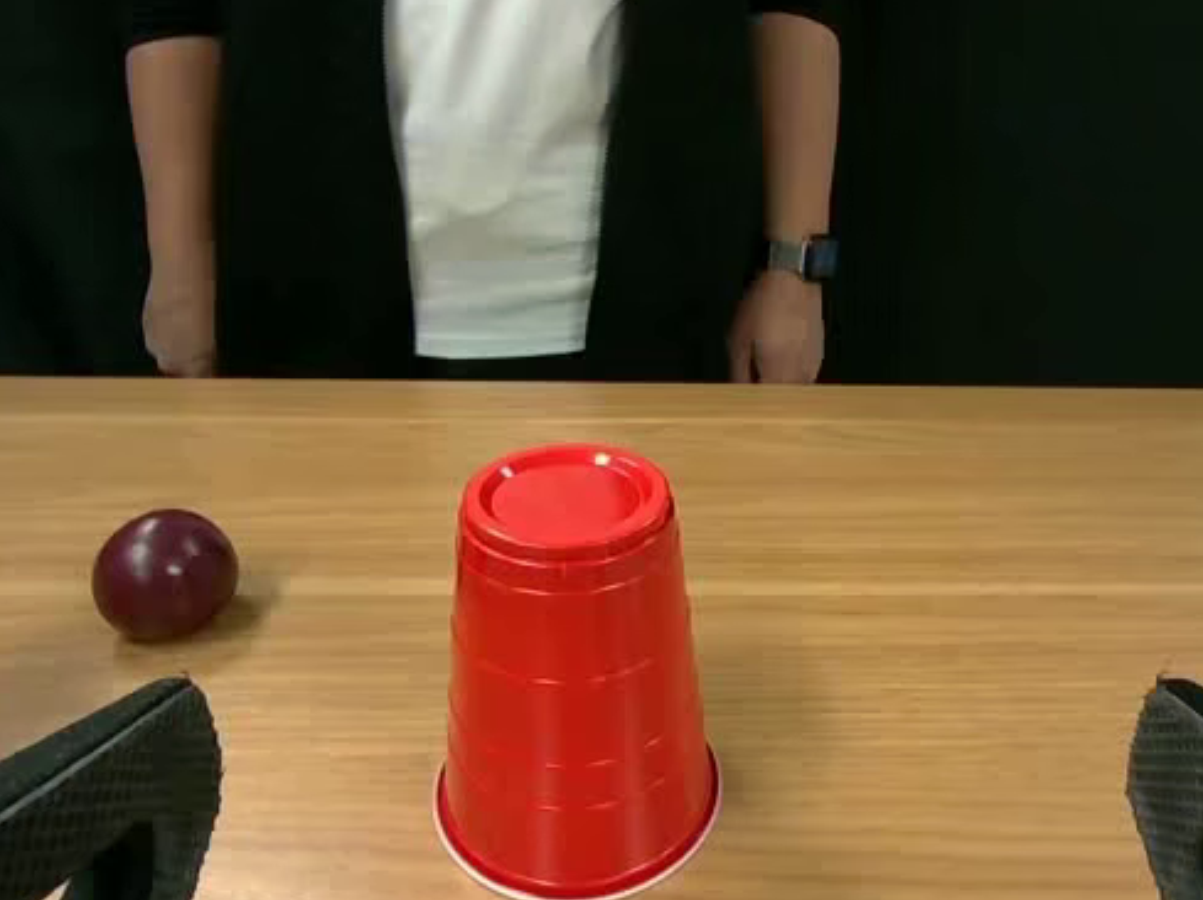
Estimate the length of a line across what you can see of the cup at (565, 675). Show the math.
Real size ≈ 7.4 cm
Endpoints: (451, 675), (694, 675)
Size in the image = 694 - 451 = 243 px
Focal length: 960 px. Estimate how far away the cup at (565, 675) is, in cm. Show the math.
Distance from the camera = focal length * real size / size in the image = 960 * 7.4 / 243 = 29.2 cm
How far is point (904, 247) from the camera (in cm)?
93.7
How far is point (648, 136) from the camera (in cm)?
65.9
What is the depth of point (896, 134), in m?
0.895
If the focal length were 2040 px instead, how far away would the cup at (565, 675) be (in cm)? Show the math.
Distance from the camera = focal length * real size / size in the image = 2040 * 7.4 / 243 = 62.1 cm
